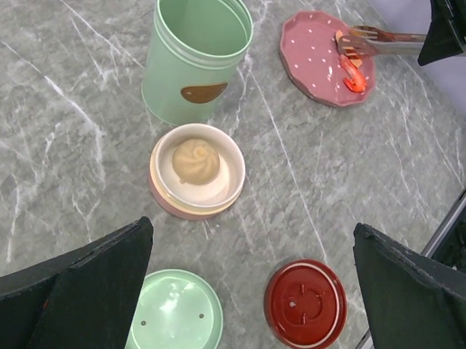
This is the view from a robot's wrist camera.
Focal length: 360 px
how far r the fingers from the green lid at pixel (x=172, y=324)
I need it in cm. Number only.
30.1
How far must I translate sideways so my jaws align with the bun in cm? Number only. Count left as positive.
+8.3
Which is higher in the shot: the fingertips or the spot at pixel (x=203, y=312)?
the fingertips
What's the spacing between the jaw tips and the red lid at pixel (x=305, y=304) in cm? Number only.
35.8
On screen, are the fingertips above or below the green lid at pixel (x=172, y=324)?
above
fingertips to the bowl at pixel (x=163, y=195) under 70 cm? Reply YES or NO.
YES
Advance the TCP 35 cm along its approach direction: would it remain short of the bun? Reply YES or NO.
NO
